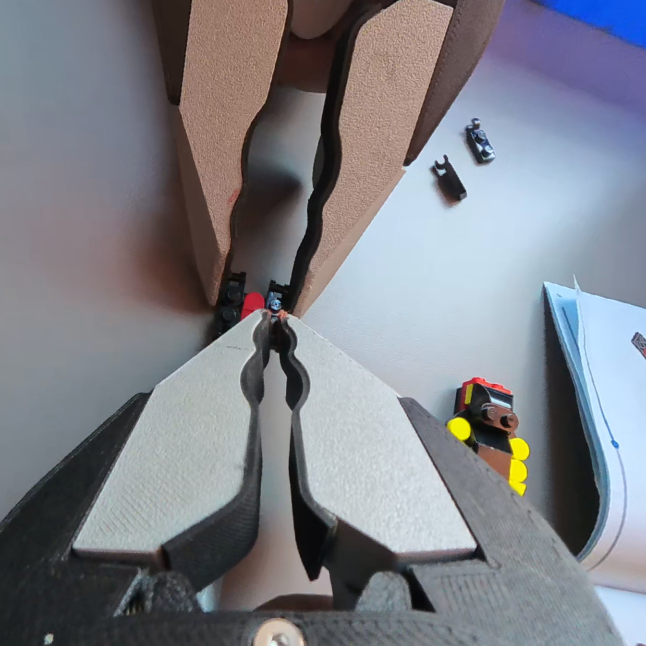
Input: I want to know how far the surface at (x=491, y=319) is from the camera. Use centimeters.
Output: About 19.5 cm.
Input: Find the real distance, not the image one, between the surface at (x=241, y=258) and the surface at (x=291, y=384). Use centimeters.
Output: The distance is about 7.6 cm.
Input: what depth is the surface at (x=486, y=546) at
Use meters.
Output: It's roughly 0.066 m from the lens.
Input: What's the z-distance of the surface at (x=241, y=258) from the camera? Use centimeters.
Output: Depth: 16.8 cm.
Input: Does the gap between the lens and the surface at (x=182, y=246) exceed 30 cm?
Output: nope
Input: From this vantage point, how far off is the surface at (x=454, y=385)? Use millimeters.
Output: I'd say 177 mm.
